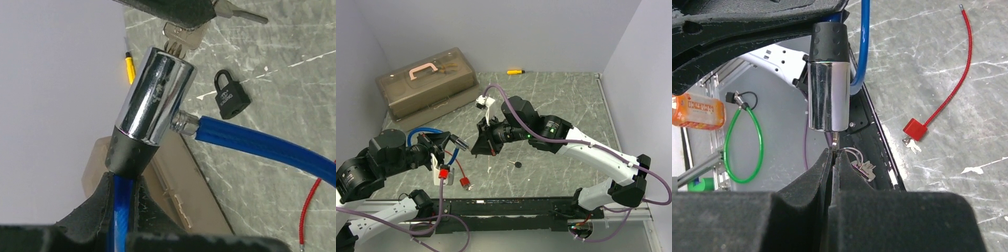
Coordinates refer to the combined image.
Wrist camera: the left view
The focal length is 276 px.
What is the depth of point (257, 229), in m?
0.502
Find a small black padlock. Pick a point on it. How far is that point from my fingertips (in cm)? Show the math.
Where the fingertips would meet: at (128, 179), depth: about 14.9 cm
Small black padlock: at (231, 94), depth: about 48.5 cm
Forward = object depth - fingertip depth = 48.5 - 14.9 = 33.6 cm
Right of the fingertips: about 16.8 cm
Down from the fingertips: about -11.0 cm
Straight-line distance = sqrt(forward^2 + right^2 + down^2) = sqrt(33.6^2 + 16.8^2 + (-11.0)^2) = 39.1 cm
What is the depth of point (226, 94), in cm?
49.2
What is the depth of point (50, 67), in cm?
72.7
